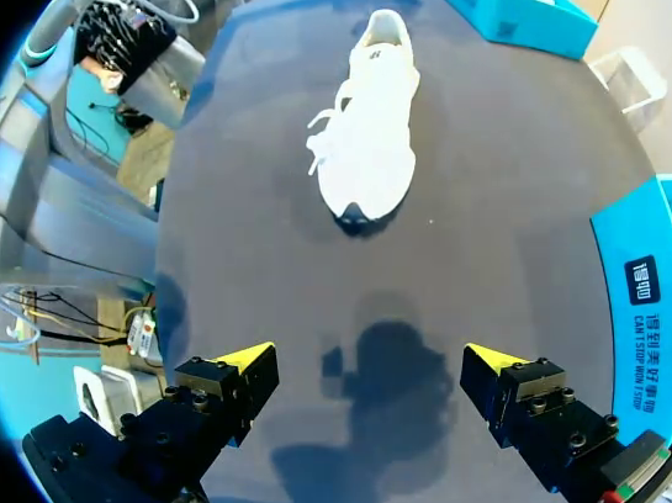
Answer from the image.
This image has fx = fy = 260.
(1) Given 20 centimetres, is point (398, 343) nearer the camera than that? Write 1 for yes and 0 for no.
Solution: 0
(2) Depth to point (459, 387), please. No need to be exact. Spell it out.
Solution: twenty-three centimetres
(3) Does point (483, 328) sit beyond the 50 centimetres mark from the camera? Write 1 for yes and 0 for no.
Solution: 0
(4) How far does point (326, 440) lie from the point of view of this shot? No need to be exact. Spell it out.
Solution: twenty-four centimetres
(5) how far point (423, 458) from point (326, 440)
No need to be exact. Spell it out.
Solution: eleven centimetres
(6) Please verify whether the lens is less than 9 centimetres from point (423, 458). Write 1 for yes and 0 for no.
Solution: 0
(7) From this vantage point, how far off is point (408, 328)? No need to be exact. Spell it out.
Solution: twenty-five centimetres
